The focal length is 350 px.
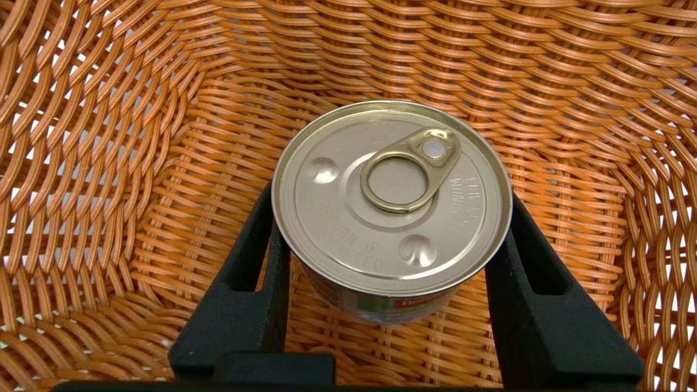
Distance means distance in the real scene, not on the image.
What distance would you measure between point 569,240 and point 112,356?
0.638ft

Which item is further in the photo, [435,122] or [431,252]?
[435,122]

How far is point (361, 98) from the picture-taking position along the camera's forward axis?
181mm

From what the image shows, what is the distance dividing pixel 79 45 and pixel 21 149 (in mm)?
43

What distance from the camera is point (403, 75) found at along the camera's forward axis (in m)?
0.165

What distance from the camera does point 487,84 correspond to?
0.154 meters

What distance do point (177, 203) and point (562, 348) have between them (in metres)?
0.165

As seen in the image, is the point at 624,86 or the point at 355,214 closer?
the point at 355,214

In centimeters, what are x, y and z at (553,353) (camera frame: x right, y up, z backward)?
(4.0, -3.0, -6.8)

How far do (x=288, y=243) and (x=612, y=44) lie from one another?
0.139 metres

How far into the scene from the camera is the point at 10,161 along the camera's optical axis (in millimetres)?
119

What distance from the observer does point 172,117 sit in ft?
0.569

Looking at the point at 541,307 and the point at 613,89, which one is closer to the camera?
the point at 541,307

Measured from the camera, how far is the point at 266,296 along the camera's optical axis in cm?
8.2

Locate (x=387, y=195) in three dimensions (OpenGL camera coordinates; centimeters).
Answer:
(1.0, 0.1, -9.8)

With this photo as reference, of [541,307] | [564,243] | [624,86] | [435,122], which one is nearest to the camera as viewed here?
[541,307]

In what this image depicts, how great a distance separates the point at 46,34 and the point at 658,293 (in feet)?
0.843

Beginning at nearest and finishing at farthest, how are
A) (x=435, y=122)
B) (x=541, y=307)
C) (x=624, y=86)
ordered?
(x=541, y=307), (x=435, y=122), (x=624, y=86)

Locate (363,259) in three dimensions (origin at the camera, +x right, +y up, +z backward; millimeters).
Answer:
(3, -16, -91)

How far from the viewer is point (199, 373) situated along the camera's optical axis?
6.8cm

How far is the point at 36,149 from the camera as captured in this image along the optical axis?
0.125 metres

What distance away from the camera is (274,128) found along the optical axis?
0.596 feet

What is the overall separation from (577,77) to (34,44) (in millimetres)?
203
